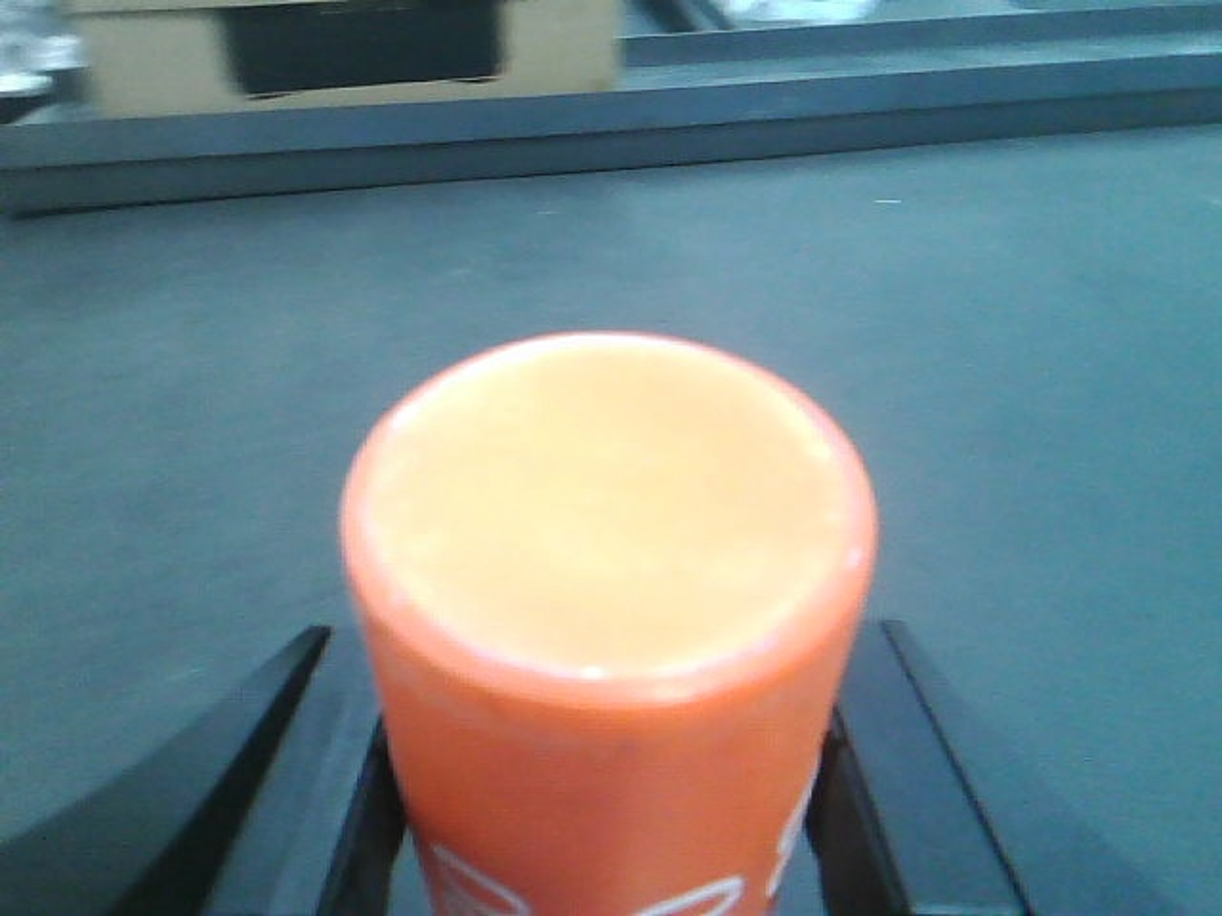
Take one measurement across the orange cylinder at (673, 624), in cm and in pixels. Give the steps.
Actual span ≈ 4.3 cm
Opposite edges: (363, 624), (856, 624)
Span in the image = 856 − 363 = 493 px
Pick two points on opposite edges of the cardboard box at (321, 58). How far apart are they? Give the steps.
Actual span ≈ 46.0 cm
Opposite edges: (90, 58), (617, 58)
Span in the image = 617 − 90 = 527 px
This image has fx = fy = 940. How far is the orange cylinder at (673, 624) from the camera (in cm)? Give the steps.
Depth = focal length × actual span / span in the image = 940 × 4.3 / 493 = 8.2 cm
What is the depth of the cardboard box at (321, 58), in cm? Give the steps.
Depth = focal length × actual span / span in the image = 940 × 46.0 / 527 = 82.0 cm
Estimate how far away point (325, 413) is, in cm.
62.4
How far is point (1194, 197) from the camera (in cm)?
89.2
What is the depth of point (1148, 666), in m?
0.47
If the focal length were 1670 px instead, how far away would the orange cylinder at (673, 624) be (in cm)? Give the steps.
Depth = focal length × actual span / span in the image = 1670 × 4.3 / 493 = 14.6 cm
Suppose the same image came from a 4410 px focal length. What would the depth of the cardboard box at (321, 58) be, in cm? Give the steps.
Depth = focal length × actual span / span in the image = 4410 × 46.0 / 527 = 384.9 cm
